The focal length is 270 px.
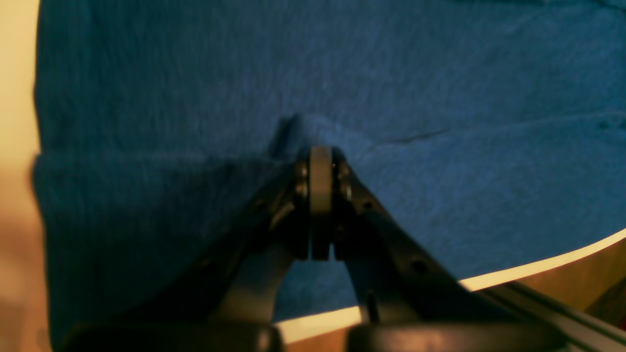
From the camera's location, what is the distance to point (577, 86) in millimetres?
175

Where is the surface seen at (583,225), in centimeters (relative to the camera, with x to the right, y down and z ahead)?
(18.2, 3.2, 17.9)

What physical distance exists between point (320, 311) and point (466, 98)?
0.486 feet

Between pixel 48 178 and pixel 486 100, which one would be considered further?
pixel 486 100

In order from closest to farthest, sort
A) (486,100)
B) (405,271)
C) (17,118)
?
(405,271) < (17,118) < (486,100)

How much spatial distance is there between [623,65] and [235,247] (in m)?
0.294

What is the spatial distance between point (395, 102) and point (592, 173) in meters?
0.153

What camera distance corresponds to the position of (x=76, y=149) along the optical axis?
0.117 meters

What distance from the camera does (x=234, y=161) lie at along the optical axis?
13.0 centimetres

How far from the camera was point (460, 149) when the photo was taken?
0.157 meters

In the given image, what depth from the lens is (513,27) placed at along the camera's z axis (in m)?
0.161

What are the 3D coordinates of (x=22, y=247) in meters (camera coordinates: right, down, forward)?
(-0.132, 0.031, 0.116)

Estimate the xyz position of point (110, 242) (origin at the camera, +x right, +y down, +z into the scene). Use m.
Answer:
(-0.096, 0.029, 0.122)

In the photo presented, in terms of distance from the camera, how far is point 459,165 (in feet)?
0.517

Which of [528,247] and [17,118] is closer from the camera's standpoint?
[17,118]

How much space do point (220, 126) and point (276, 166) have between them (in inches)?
1.31

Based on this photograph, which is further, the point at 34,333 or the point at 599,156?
the point at 599,156

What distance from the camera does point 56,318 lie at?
0.119m

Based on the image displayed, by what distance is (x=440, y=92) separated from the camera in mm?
153

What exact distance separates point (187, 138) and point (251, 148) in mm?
30

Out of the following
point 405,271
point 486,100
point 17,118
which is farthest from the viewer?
point 486,100

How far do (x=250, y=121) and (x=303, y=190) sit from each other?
0.057 metres

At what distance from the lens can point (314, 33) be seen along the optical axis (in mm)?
137
